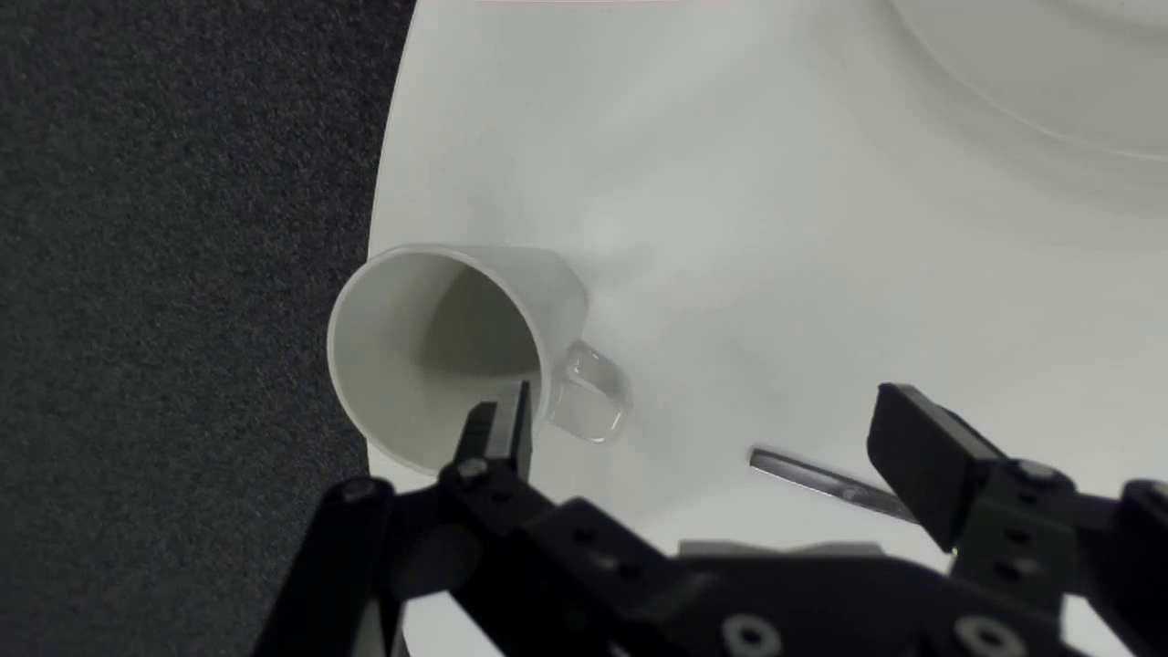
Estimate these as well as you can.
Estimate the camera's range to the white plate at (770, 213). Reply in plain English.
Somewhere near 28.4 centimetres.
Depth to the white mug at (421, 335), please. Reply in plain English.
28.0 centimetres from the camera.
